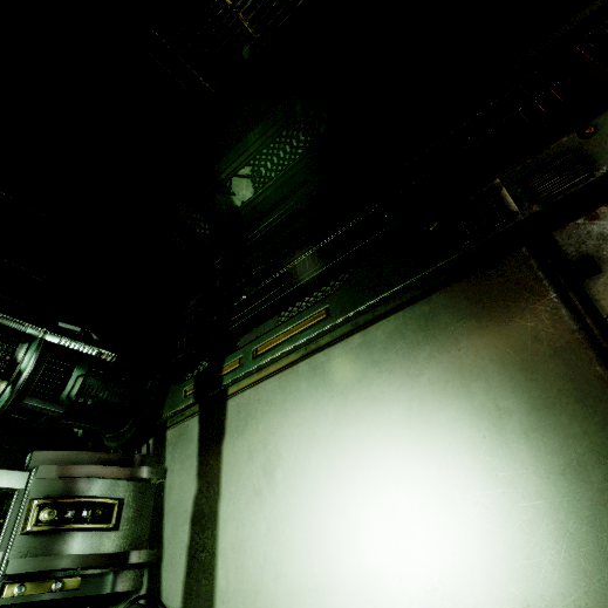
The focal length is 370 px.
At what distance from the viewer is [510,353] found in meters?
1.47

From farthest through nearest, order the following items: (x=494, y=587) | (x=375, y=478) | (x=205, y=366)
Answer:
1. (x=205, y=366)
2. (x=375, y=478)
3. (x=494, y=587)

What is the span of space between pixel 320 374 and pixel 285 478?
1.90ft

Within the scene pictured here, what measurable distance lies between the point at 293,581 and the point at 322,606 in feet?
0.61

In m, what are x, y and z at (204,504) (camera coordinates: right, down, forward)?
(-0.60, 1.22, 2.25)

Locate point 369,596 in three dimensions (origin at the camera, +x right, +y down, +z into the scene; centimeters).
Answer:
(26, 116, 140)

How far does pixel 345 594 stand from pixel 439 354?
1085 mm

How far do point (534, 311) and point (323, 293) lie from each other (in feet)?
4.28

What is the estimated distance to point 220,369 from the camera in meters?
2.70

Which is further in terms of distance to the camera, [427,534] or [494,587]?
[427,534]

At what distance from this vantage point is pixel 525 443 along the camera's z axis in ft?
4.23

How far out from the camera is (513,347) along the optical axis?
147 cm

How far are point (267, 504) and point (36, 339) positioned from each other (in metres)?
1.86

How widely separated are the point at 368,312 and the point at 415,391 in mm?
558

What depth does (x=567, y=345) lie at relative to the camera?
1.34m

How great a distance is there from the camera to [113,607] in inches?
94.1

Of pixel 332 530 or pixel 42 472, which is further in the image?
pixel 42 472

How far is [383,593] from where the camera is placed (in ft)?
4.51

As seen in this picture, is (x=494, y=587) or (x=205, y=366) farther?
(x=205, y=366)

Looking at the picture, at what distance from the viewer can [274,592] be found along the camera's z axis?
168 centimetres

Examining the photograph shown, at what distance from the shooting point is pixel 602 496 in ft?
3.56

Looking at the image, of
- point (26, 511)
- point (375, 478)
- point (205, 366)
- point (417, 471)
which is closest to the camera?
point (417, 471)

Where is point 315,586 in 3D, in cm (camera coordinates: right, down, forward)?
(5, 123, 157)
